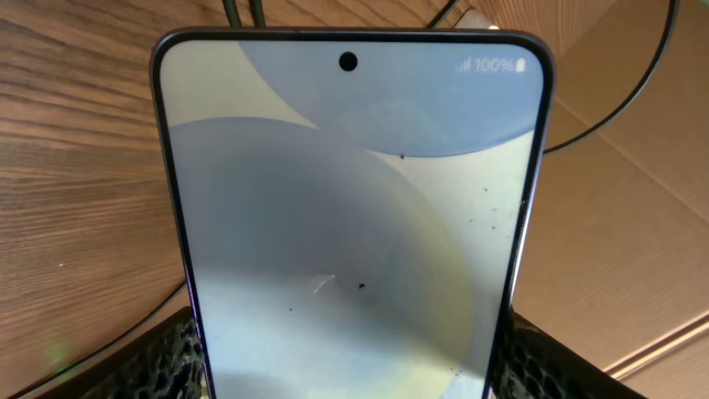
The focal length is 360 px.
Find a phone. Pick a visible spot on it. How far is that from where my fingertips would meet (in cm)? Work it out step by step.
Where the fingertips would meet: at (351, 327), depth ≈ 9.5 cm
Phone: at (352, 137), depth ≈ 6.8 cm
Forward = object depth − fingertip depth = 6.8 − 9.5 = -2.7 cm
Right of the fingertips ≈ 0.0 cm
Down from the fingertips ≈ -4.5 cm
Straight-line distance = √(forward² + right² + down²) = √((-2.7)² + 0.0² + (-4.5)²) = 5.2 cm
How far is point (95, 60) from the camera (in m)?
0.135
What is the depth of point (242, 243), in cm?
7.6
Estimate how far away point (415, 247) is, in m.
0.076
